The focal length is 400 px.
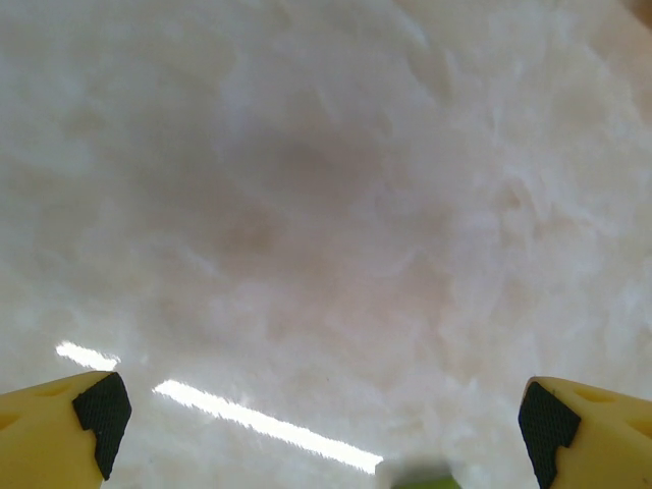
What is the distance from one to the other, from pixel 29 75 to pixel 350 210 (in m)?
0.121

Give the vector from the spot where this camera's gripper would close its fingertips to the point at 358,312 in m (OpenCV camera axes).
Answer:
(0.015, -0.008, 0.072)

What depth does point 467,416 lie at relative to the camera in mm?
183

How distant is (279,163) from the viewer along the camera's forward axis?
153mm

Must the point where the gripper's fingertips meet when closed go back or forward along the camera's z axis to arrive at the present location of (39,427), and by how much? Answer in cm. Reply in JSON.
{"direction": "back", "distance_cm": 2.7}

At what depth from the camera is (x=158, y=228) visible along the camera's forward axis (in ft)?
0.477

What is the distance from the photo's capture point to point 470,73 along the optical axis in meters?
0.166

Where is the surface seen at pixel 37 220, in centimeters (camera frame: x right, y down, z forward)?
(-9.7, -0.9, 13.6)

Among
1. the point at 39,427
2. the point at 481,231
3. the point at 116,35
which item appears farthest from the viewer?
the point at 481,231

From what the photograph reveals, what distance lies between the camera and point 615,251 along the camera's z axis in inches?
7.59

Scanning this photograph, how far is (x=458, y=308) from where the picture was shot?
177 mm

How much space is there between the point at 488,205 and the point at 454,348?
6.5 centimetres

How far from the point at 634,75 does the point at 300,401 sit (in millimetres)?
212

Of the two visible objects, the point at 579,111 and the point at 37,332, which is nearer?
the point at 37,332

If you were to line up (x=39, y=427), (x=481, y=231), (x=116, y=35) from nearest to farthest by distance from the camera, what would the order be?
(x=39, y=427), (x=116, y=35), (x=481, y=231)

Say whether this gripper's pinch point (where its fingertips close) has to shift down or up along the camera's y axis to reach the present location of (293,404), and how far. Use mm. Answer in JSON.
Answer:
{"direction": "down", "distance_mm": 30}

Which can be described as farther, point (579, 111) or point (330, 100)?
point (579, 111)

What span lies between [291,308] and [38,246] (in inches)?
3.64

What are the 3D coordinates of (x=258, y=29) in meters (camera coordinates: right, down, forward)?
(-0.022, -0.080, 0.146)

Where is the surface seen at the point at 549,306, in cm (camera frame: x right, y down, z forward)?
(10.9, 2.7, 18.7)

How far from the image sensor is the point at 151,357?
149mm

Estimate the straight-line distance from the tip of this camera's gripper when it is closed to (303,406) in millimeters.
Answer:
78

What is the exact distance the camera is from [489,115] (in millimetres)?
170

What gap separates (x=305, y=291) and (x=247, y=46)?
9.5cm

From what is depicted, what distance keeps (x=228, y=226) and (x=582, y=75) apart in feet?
0.557

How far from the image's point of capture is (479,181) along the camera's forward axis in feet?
0.566
